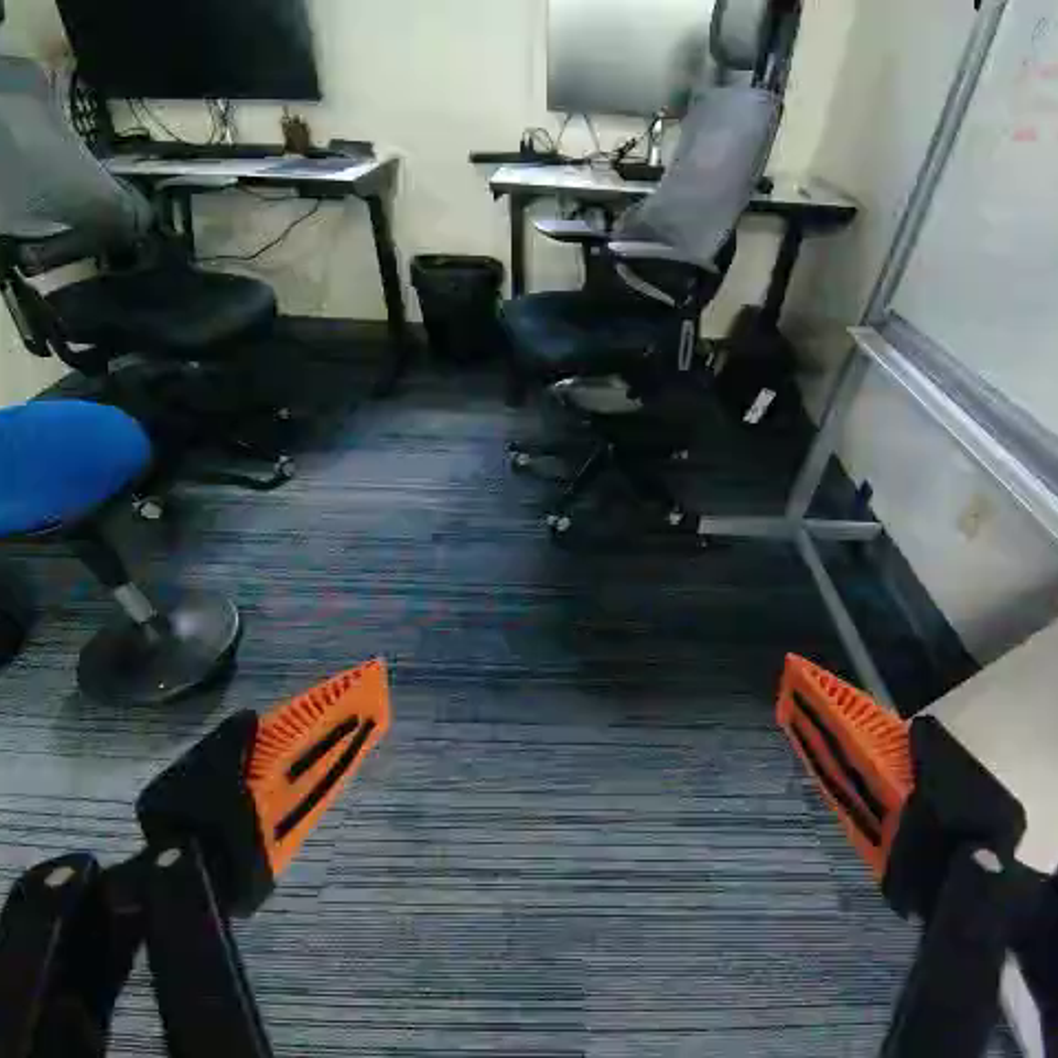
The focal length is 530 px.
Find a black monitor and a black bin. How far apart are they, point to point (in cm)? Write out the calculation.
Black monitor: at (192, 51), depth ~ 173.0 cm
Black bin: at (457, 307), depth ~ 219.9 cm
Difference in the image plane ~ 105.9 cm
Depth difference = 219.9 - 173.0 = 46.9 cm
Distance = sqrt(difference in the image plane**2 + depth difference**2) = sqrt(105.9**2 + 46.9**2) = 115.8 cm
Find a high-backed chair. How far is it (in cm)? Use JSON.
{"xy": [162, 316], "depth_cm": 130.9}
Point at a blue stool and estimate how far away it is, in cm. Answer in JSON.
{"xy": [27, 468], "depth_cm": 77.8}
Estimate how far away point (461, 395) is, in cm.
215.4
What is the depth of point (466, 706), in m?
1.137
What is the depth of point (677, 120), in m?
1.917
